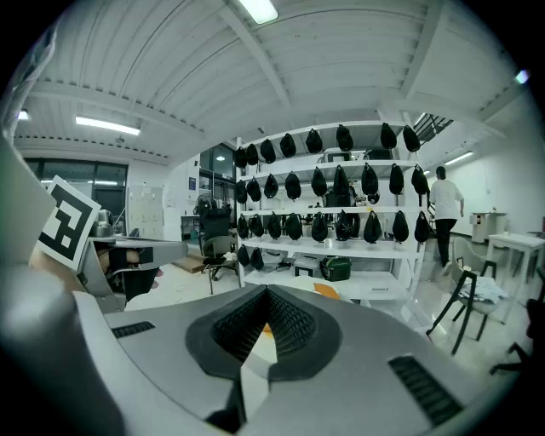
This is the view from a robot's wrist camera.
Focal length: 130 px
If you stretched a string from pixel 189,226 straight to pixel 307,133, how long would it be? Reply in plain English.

408 cm

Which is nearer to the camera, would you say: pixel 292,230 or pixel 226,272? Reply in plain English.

The closer one is pixel 292,230.

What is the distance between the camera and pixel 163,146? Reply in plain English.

About 243 cm from the camera.

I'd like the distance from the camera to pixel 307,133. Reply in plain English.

About 117 cm from the camera.

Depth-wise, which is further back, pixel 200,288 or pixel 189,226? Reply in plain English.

That would be pixel 189,226.

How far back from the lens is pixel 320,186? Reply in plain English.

Maybe 107 cm.

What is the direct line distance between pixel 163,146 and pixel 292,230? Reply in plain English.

Best guess: 369 cm.

